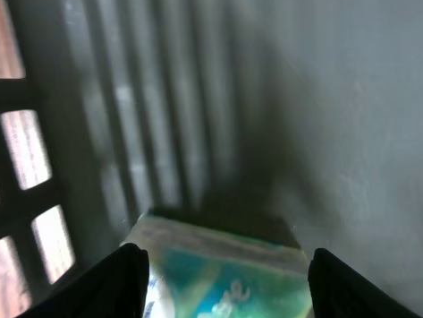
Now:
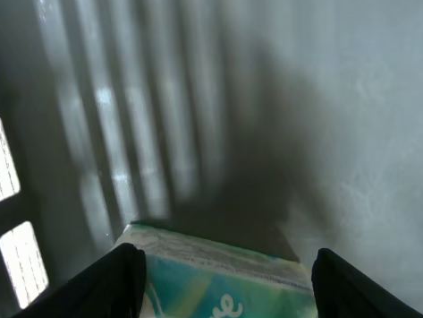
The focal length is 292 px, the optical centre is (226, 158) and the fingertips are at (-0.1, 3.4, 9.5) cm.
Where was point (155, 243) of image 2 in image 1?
[166, 234]
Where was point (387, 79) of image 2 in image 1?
[383, 79]
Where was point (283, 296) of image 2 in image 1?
[286, 280]
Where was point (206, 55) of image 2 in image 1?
[216, 55]
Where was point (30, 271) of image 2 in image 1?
[59, 250]
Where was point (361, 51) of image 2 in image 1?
[359, 52]
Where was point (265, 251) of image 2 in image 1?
[269, 239]
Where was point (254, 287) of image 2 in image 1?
[259, 273]
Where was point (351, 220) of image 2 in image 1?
[350, 209]
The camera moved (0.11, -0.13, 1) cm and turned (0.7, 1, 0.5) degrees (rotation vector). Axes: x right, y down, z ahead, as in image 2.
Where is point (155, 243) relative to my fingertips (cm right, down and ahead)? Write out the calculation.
In image 1: (166, 234)
Lens distortion: small
With the camera's turn undone = (166, 234) rotated by (-0.7, -1, -0.5) degrees = (161, 239)
Parallax in x = 161 - 155 = 6 px, too small to triangulate
Estimated depth ~ 10.6 cm
Right of the camera = (x - centre x) * depth / focal length = (155 - 226) * 10.6 / 292 = -2.6 cm
Down from the camera = (y - centre y) * depth / focal length = (243 - 158) * 10.6 / 292 = 3.1 cm
Offset = (right, down, depth) - fingertips = (-2.6, 3.1, 10.6) - (-0.1, 3.4, 9.5) = (-2.5, -0.3, 1.1) cm
Between the fingers? maybe
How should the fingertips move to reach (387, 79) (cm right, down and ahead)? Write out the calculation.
In image 1: (383, 79)
Lens distortion: small
With the camera's turn undone = (383, 79) rotated by (-0.7, -1, -0.5) degrees = (375, 82)
Parallax in x = 375 - 387 = -12 px
Pixels from centre = 375 - 226 = 149 px
Depth = (focal length * move right - pixels from centre * move ahead) / parallax = (292 * 0.11 - 149 * 1) / (-12) = (32.12 - 149) / (-12) = -116.88 / (-12) = 9.7 cm
Right of the camera = (x - centre x) * depth / focal length = (387 - 226) * 9.7 / 292 = 5.3 cm
Down from the camera = (y - centre y) * depth / focal length = (79 - 158) * 9.7 / 292 = -2.6 cm
Offset = (right, down, depth) - fingertips = (5.3, -2.6, 9.7) - (-0.1, 3.4, 9.5) = (5.4, -6.0, 0.2) cm
Between the fingers? no
